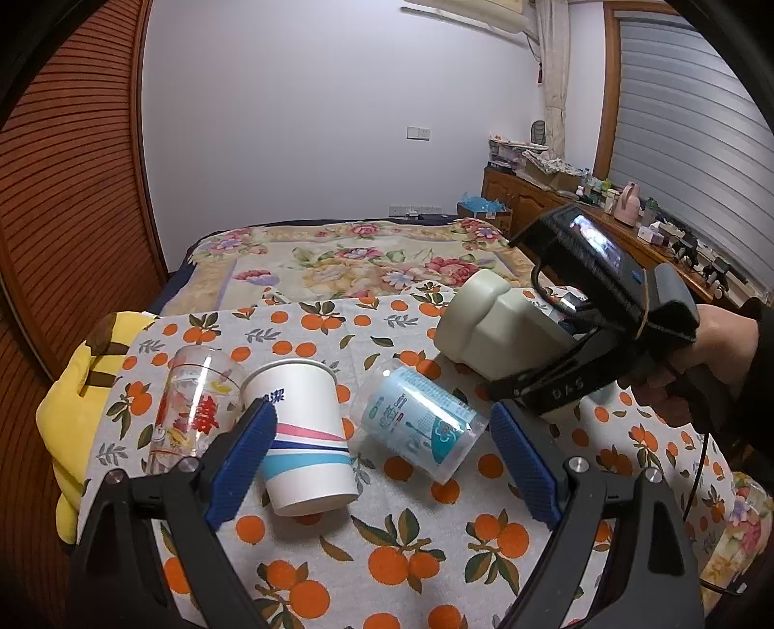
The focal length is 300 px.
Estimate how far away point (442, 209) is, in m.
2.201
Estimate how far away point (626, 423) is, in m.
0.221
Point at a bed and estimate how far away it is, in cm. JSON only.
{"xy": [349, 261], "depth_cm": 100.3}
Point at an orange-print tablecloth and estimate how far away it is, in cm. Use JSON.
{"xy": [435, 546], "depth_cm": 14.6}
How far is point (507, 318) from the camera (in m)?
0.220
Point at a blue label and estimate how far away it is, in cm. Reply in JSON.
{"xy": [421, 424], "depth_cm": 16.9}
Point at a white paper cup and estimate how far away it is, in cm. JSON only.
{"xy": [303, 430], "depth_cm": 15.0}
